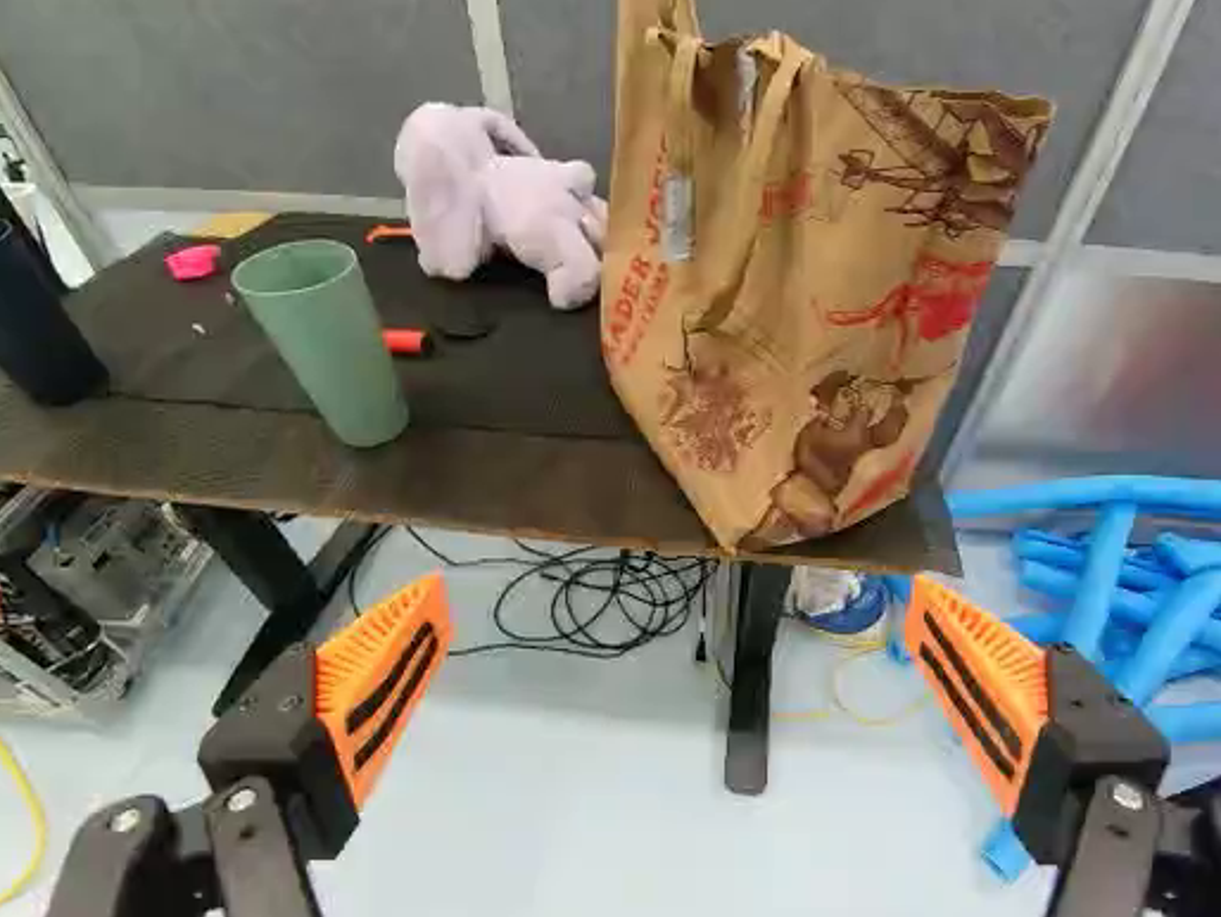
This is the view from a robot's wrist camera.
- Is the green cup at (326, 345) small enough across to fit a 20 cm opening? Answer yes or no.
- Yes.
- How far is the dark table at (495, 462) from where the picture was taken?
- 53.0 cm.
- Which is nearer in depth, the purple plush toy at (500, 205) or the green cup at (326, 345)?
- The green cup.
